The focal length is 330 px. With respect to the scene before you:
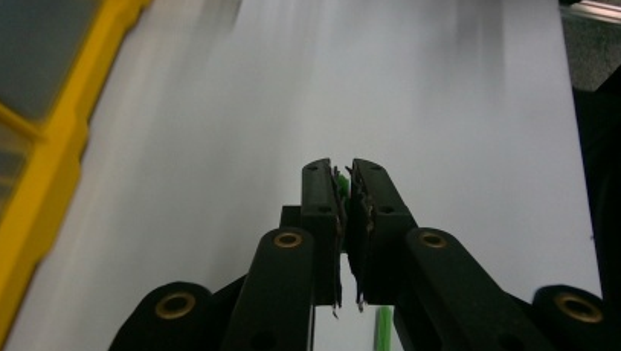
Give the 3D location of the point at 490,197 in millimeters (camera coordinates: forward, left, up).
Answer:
(221, -120, -15)

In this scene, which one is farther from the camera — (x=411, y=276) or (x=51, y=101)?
(x=51, y=101)

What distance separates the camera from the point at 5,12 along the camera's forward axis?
15.7 cm

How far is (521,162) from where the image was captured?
23.2cm

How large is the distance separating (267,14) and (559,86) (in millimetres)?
236

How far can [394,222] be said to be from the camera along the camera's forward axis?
0.080 metres

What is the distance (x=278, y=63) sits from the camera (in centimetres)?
24.8

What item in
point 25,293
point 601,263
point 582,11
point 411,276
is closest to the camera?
point 411,276

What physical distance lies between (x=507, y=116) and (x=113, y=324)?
289 mm

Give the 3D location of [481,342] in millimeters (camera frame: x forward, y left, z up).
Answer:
(48, -25, -24)

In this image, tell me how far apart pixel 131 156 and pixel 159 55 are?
8.1 centimetres

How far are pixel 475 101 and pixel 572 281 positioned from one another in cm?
13.5

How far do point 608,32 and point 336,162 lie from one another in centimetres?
146.7

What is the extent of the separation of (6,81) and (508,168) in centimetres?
29.8

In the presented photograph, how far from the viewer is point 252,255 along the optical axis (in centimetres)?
19.6

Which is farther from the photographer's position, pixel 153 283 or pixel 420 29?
pixel 420 29

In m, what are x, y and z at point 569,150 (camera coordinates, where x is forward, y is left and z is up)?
(0.238, -0.187, 0.018)

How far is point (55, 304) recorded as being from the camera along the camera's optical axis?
17.9 centimetres

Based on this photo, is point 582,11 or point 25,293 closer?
point 25,293

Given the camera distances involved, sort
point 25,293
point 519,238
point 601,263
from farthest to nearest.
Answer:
point 601,263 > point 519,238 > point 25,293

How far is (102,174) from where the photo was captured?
20.7 centimetres

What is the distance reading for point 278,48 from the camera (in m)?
0.253

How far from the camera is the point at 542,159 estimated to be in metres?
0.234
